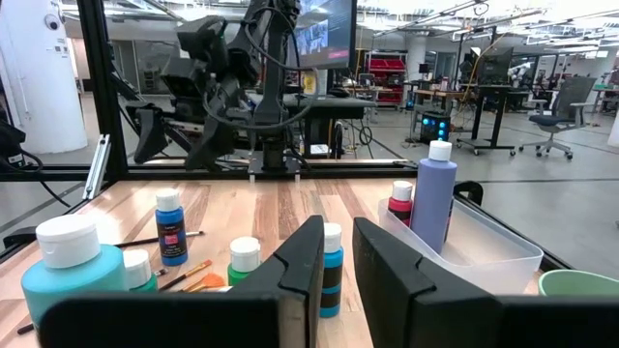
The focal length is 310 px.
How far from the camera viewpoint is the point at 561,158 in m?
4.427

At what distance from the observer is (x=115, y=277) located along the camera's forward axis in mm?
201

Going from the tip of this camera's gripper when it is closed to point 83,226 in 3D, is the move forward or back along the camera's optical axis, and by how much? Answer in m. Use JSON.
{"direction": "forward", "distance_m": 0.079}

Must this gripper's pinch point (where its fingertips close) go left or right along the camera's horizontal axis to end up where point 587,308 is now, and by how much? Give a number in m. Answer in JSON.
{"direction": "right", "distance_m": 0.021}

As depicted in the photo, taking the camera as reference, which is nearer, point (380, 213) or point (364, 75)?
point (380, 213)

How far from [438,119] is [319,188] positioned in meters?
4.287

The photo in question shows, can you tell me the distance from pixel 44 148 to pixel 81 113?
0.510 metres

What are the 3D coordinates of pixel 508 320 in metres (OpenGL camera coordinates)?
(0.023, -0.016, -0.035)

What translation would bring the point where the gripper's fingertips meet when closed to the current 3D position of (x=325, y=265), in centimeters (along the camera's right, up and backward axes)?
(0.6, -7.3, -21.0)

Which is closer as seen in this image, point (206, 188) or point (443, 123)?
point (206, 188)

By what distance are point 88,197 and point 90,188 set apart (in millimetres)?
20

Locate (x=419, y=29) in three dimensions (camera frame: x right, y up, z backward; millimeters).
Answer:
(1770, 2347, -5001)

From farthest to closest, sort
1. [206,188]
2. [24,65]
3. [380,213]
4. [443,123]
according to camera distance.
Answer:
[443,123]
[24,65]
[206,188]
[380,213]

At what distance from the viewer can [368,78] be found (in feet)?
16.251

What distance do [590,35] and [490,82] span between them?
2128mm

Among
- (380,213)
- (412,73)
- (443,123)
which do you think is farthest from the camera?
(412,73)

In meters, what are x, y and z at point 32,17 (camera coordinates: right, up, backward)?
(-2.556, 1.461, -2.882)

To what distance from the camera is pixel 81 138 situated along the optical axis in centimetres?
338.7

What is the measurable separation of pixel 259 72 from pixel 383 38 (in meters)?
5.146

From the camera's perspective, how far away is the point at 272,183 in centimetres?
75.3

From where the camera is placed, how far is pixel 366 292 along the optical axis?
0.087 metres

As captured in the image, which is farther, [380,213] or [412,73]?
[412,73]

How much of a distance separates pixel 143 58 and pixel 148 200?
14.108 ft

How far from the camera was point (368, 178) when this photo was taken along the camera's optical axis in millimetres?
809

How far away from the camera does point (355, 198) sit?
671 millimetres

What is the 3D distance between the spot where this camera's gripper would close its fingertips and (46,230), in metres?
0.183

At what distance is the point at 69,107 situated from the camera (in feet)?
10.640
